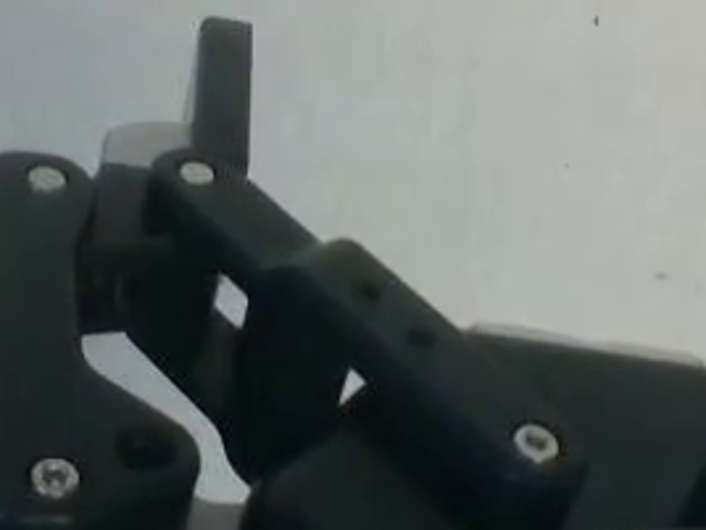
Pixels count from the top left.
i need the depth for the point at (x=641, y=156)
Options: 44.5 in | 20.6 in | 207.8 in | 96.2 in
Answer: 20.6 in
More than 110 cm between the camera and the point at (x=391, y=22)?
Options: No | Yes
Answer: No
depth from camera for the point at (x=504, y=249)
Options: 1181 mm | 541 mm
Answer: 541 mm
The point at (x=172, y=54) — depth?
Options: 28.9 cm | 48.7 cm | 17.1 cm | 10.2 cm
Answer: 48.7 cm
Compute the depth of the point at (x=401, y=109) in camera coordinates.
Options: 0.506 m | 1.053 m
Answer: 0.506 m
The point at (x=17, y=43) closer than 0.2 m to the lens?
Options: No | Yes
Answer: No
